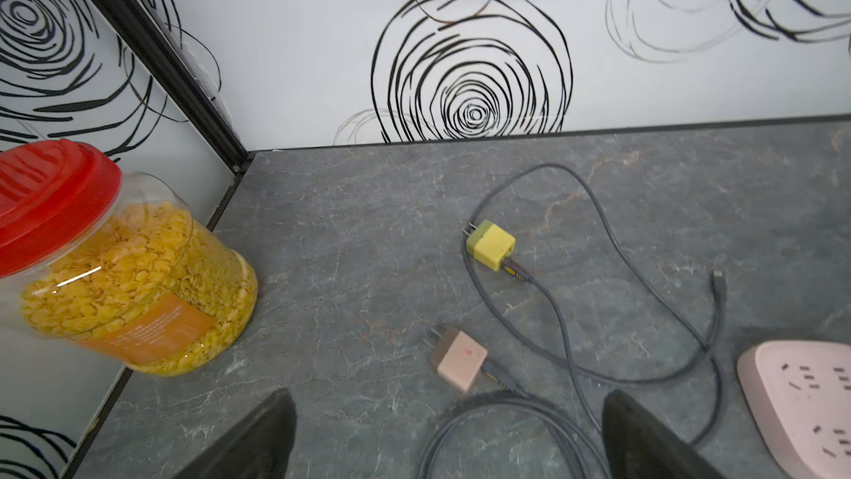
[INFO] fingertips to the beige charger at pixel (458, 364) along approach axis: 143 mm
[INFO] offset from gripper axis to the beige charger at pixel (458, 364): 9 mm to the right / 156 mm down
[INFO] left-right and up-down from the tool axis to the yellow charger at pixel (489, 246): 46 mm to the right / 102 mm down
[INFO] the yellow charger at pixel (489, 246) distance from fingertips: 274 mm
